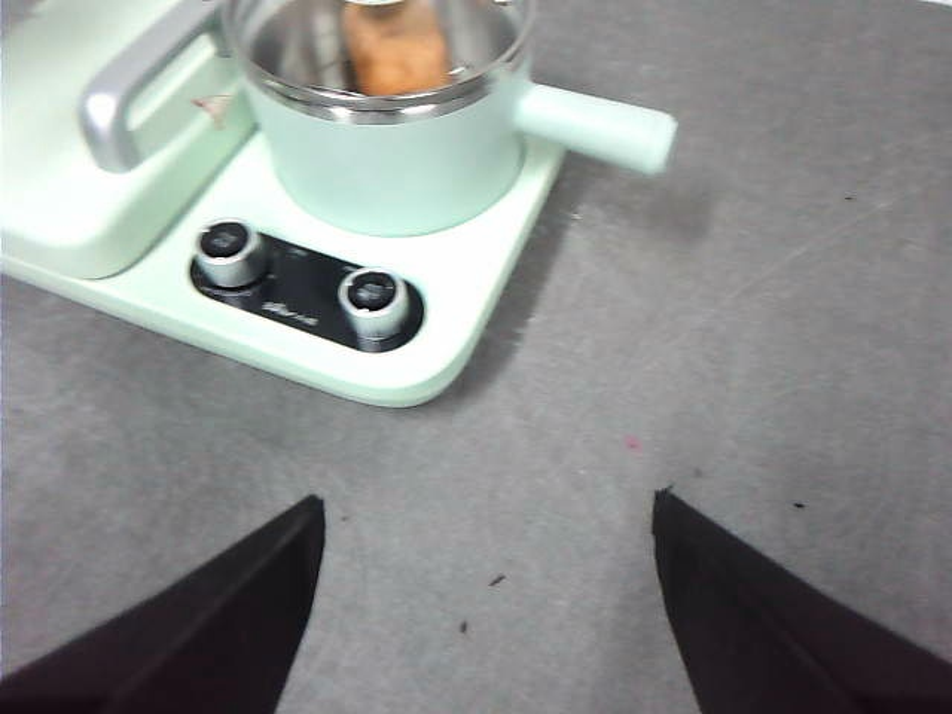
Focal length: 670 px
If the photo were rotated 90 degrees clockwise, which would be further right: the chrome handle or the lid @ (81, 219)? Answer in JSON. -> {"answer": "the chrome handle"}
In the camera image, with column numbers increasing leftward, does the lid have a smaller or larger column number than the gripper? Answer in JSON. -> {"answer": "larger"}
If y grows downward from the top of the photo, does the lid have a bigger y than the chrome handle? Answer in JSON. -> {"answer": "yes"}
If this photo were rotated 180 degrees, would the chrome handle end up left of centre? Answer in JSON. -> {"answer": "no"}
